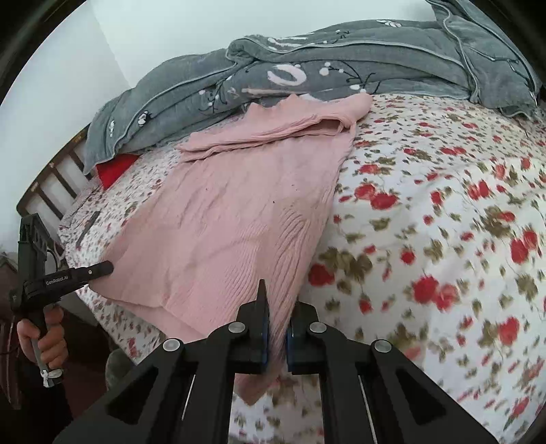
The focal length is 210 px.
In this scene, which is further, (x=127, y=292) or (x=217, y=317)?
(x=127, y=292)

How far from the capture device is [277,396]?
11.9 cm

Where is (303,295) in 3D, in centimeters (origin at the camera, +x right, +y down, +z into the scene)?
(1.8, 4.3, 14.2)

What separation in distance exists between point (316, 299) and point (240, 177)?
18.5 cm

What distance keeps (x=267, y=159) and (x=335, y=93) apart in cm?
30.2

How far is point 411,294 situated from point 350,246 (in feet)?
0.185

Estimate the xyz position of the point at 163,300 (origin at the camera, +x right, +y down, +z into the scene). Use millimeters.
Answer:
(-109, 65, 175)

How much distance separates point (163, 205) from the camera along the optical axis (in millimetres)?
301

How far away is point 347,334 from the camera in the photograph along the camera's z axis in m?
0.116

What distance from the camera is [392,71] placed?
31.4 cm

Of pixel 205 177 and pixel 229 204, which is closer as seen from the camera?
pixel 229 204

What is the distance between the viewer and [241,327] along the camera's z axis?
3.04 inches

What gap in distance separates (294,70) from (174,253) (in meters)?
0.475

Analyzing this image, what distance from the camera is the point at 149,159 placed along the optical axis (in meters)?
0.648

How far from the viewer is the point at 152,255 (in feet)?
0.745

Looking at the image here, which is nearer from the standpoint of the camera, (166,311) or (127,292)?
(166,311)

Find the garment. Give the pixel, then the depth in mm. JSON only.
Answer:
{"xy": [239, 211], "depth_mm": 210}

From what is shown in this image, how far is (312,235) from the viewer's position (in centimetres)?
14.8
